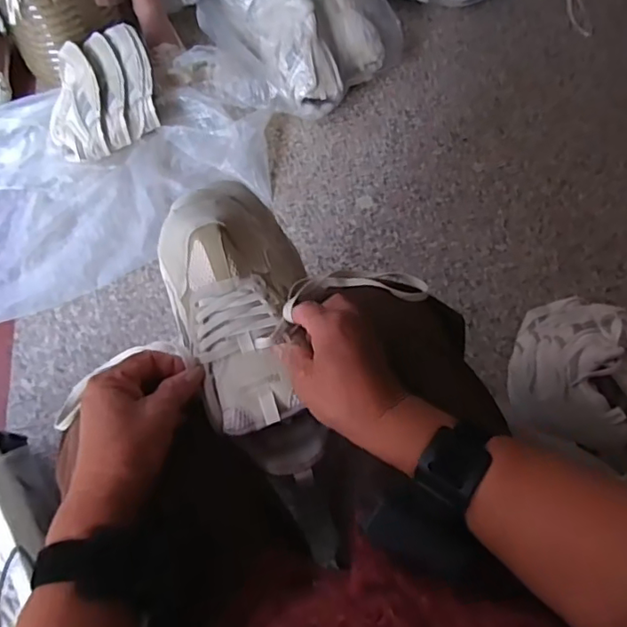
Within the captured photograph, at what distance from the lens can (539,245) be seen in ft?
3.294

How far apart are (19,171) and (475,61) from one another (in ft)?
3.235

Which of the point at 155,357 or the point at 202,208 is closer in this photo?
the point at 155,357

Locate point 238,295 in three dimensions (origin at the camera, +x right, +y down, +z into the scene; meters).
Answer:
(-0.061, -0.017, 0.461)

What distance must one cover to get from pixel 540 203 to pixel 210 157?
64.1 cm

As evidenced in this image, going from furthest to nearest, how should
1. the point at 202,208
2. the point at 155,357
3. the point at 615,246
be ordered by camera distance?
the point at 615,246 → the point at 202,208 → the point at 155,357

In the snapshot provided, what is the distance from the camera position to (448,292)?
0.978m

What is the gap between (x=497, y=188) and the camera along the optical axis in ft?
3.490

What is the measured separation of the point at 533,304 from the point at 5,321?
0.890 metres

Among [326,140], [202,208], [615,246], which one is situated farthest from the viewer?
[326,140]

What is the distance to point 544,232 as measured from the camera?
3.324ft

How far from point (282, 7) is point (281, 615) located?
101.6cm

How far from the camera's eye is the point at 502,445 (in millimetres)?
352

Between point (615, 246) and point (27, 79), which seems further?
point (27, 79)

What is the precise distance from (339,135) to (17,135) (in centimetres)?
62.1

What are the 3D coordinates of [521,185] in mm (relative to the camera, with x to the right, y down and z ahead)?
(416, -258, 1069)

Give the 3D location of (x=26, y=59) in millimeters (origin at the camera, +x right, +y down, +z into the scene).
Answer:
(-582, -516, 1089)

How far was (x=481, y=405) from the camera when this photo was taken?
1.477ft

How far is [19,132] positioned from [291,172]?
520 mm

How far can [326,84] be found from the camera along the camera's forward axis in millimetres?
1038

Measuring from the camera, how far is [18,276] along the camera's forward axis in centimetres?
96.6

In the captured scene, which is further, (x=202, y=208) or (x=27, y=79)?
(x=27, y=79)

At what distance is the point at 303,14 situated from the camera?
1000mm
